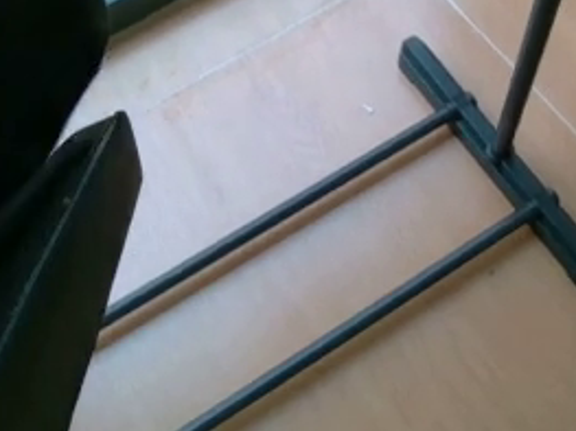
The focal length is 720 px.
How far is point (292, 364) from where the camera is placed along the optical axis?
2.656ft

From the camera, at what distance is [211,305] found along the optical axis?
862mm

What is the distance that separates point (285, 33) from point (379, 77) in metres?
0.15

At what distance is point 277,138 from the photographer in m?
0.93

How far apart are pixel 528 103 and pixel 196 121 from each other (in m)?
0.44

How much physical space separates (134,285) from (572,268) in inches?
20.35

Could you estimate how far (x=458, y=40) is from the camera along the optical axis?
0.96 m

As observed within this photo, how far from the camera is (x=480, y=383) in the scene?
79.0 centimetres

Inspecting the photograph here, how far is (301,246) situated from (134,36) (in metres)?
0.40

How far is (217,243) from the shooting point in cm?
87.2

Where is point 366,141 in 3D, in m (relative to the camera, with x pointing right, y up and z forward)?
(0.103, 0.096, 0.915)

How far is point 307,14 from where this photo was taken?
3.292 feet

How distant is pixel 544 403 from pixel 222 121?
0.53 metres

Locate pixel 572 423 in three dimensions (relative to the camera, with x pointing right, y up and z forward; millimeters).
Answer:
(309, -226, 763)

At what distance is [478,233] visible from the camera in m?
0.85

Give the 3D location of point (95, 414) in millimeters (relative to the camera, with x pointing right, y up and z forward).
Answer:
(-212, -221, 832)

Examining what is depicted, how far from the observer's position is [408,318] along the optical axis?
2.713 ft

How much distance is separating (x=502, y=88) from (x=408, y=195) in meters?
0.20
